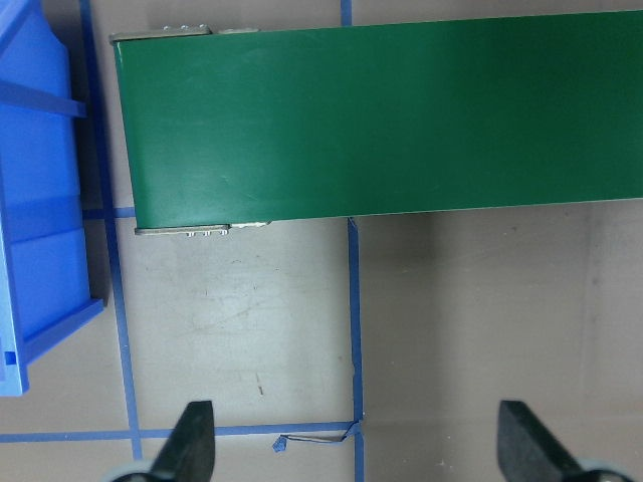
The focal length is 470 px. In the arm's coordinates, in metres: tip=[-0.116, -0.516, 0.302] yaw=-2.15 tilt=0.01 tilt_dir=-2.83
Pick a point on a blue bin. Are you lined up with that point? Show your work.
Blue bin: pixel (45, 301)
Going straight down, the gripper lands at: (335, 262)
Offset right in the picture ≈ -0.246 m
Offset up in the picture ≈ -0.015 m
Picture right, in the arm's axes = (cos(yaw), sin(yaw)) = (cos(-2.15), sin(-2.15)) = (-0.547, -0.837)
Picture up, in the arm's axes = (-sin(yaw), cos(yaw)) = (0.837, -0.547)
Move = offset right * picture right + offset up * picture up = -0.246 * (-0.547, -0.837) + (-0.015) * (0.837, -0.547) = (0.122, 0.214) m
New position = tip + move = (-0.116, -0.516) + (0.122, 0.214) = (0.006, -0.302) m
Length of the move = sqrt(0.122^2 + 0.214^2) = 0.246 m
Lined up (within 0.02 m)? 0.246 >= 0.02, so no
